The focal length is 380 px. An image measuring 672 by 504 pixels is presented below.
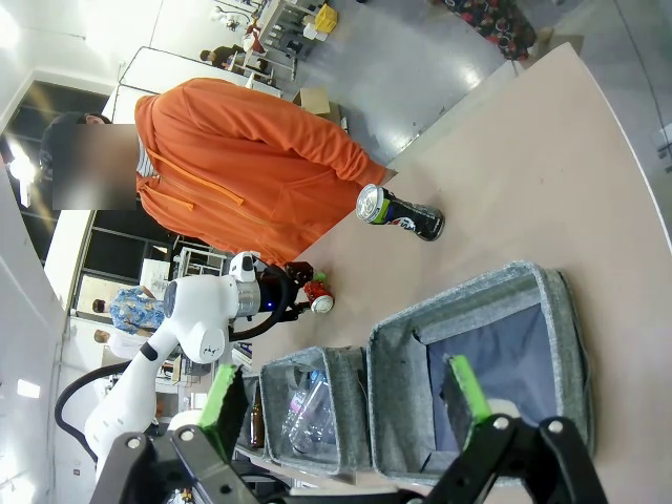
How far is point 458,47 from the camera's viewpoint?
198.0 cm

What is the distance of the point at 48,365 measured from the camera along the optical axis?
4345mm

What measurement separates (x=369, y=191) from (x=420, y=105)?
1.970 metres

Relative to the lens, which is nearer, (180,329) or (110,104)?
(180,329)

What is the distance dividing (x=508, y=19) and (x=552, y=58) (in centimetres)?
92.4

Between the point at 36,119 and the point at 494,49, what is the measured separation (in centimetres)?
622.7

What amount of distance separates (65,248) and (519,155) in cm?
637.5

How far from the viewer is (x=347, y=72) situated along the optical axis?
10.975 ft

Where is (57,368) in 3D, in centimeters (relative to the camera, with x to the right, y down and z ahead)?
(-444.2, 169.9, 465.3)

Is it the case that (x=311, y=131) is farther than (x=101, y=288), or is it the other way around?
(x=101, y=288)

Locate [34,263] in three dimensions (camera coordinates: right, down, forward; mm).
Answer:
(-3822, 23, 3670)

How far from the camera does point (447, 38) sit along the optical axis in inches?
82.00

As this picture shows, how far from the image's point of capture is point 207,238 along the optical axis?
1.083 m

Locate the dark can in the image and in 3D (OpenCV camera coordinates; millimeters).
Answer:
(399, 213), at (91, -69, 539)

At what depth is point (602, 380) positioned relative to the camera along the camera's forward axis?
307 mm

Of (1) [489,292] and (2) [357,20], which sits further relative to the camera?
(2) [357,20]

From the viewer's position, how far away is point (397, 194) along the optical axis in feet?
2.288

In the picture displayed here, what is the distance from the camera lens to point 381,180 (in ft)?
3.267
